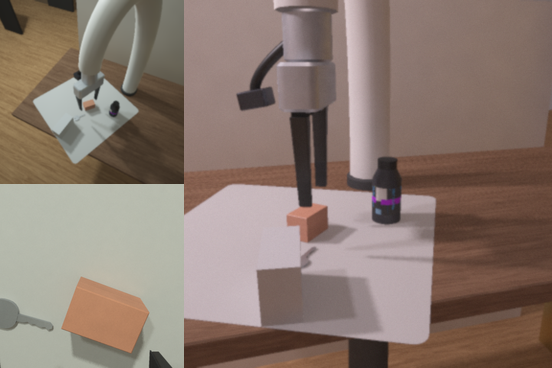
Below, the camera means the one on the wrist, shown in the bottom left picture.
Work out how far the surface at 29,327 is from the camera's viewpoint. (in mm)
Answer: 192mm, roughly.
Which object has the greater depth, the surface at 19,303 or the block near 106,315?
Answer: The surface at 19,303, it's more distant.
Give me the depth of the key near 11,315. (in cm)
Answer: Its depth is about 18.7cm.
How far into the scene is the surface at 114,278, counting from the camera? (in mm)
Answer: 181mm or so.
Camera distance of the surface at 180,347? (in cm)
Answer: Roughly 19.0cm.
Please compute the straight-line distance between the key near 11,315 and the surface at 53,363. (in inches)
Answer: About 2.4in, straight-line.
